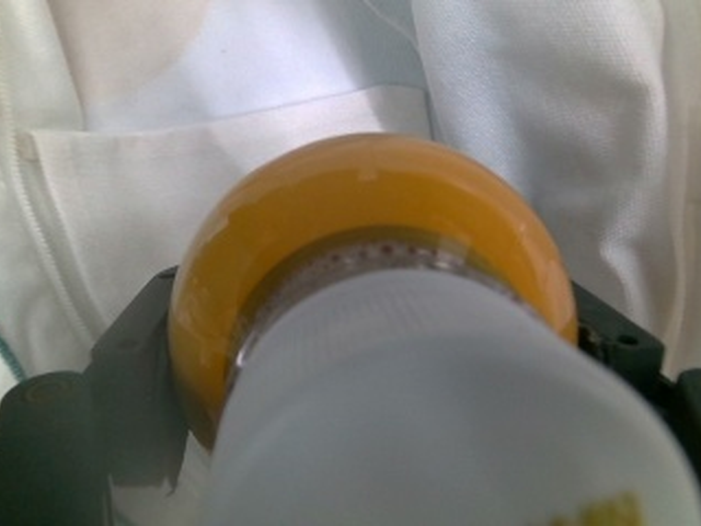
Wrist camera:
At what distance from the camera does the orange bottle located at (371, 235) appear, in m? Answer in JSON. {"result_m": 0.086}
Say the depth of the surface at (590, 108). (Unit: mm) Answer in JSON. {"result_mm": 120}
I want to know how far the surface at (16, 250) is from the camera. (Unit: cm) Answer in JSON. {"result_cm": 12.0}
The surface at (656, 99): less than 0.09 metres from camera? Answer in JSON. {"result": false}
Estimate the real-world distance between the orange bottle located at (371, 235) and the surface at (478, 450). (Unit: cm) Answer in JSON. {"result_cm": 4.1}
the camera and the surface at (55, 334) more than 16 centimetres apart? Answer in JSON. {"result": false}
